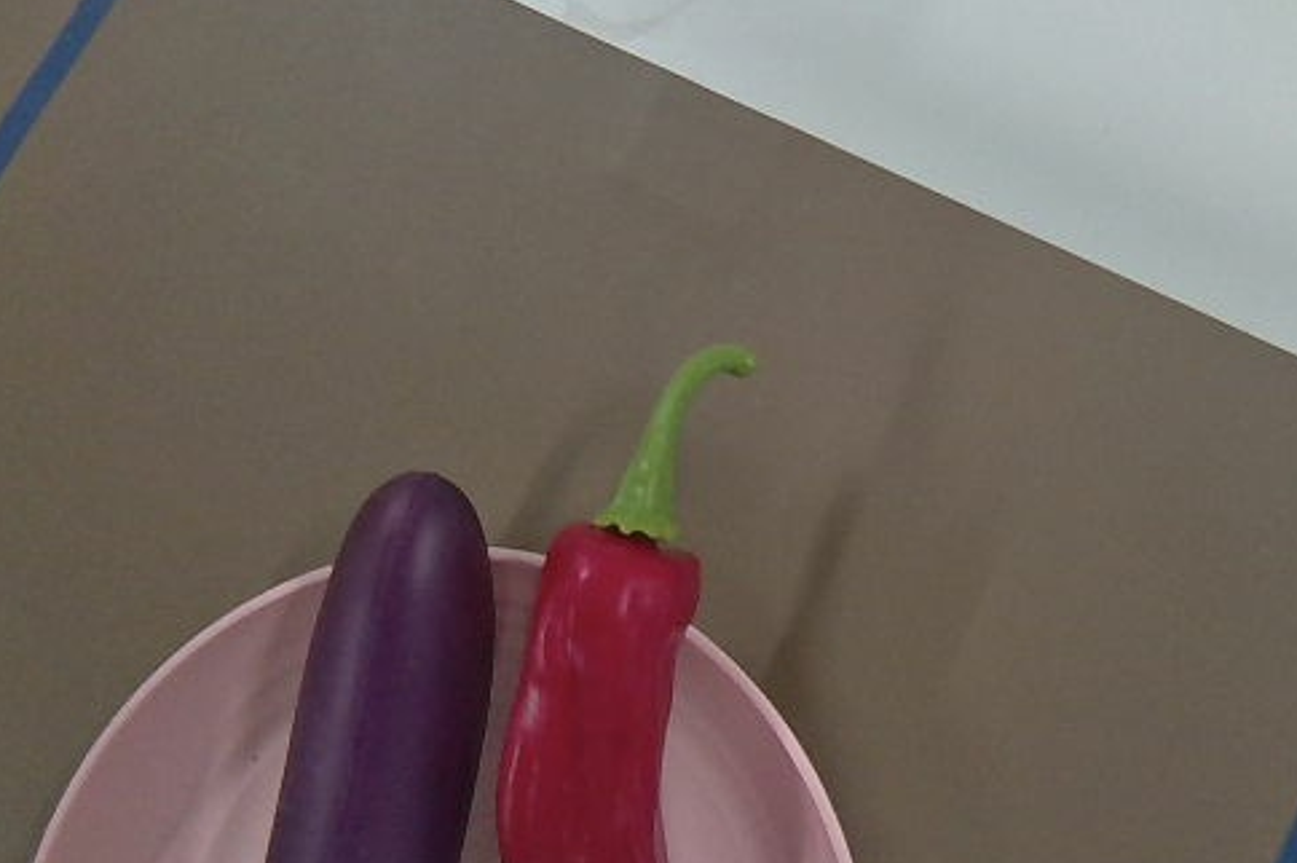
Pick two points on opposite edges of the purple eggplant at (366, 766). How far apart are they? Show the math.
True size ≈ 3.9 cm
Edge pixels: (289, 750), (472, 790)
Size in the image = √((472 − 289)² + (790 − 750)²) = 187 px
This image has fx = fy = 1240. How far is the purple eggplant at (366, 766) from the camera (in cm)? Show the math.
Depth = focal length × true size ÷ size in the image = 1240 × 3.9 ÷ 187 = 25.9 cm
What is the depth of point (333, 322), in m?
0.344
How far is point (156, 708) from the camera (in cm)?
29.6
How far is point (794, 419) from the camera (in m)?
0.323
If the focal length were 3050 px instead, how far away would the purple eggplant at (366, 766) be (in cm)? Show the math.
Depth = focal length × true size ÷ size in the image = 3050 × 3.9 ÷ 187 = 63.6 cm
